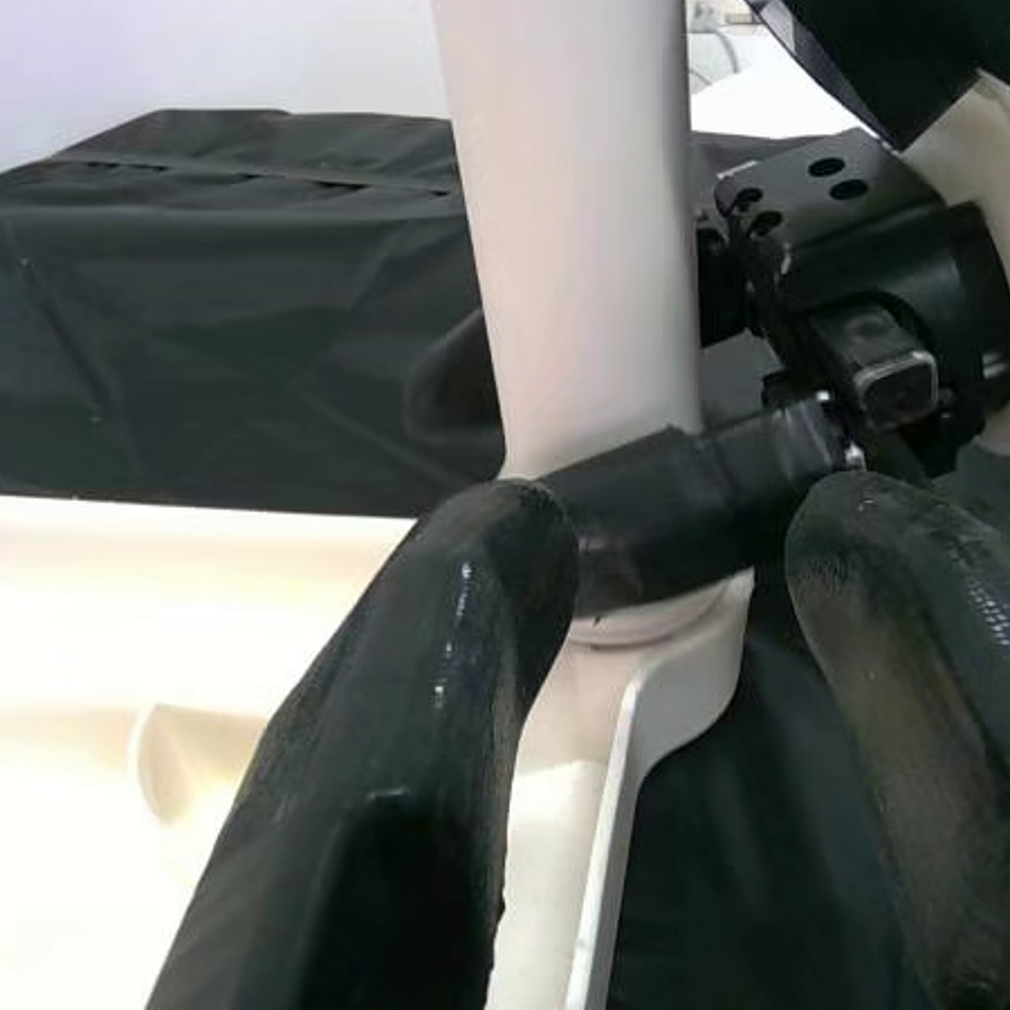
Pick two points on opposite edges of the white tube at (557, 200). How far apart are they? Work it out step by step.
True size ≈ 3.5 cm
Endpoints: (468, 204), (687, 195)
Size in pixels = √((687 − 468)² + (204 − 195)²) = 219 px
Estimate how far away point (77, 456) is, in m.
0.284
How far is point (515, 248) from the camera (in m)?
0.143
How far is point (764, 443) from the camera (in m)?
0.138
